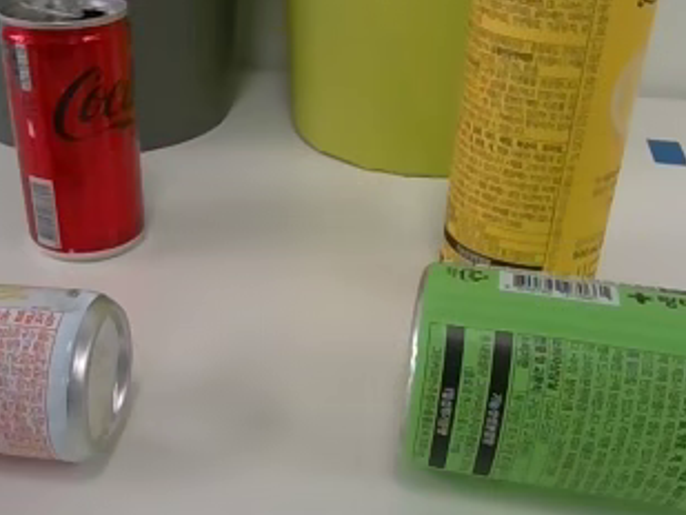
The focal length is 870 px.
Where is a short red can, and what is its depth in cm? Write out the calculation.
Position in the image: (65, 72)
Edges: (15, 133), (134, 118)
Span in the image = √((134 − 15)² + (133 − 118)²) = 120 px
Physical span ≈ 4.9 cm
Depth = focal length × physical span / span in the image = 870 × 4.9 / 120 = 35.5 cm
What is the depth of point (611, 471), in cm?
24.0
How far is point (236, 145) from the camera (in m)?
0.506
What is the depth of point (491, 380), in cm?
23.7
